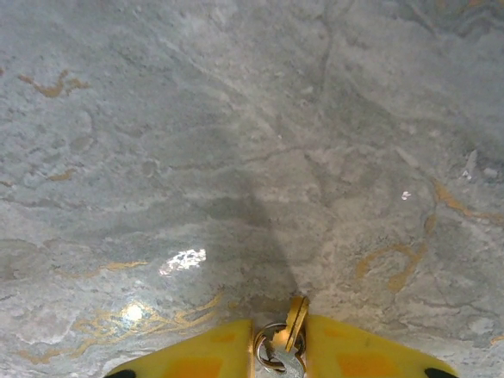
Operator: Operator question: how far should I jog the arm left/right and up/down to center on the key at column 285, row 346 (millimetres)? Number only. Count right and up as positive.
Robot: +1, -2
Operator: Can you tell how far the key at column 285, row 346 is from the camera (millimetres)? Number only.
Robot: 92
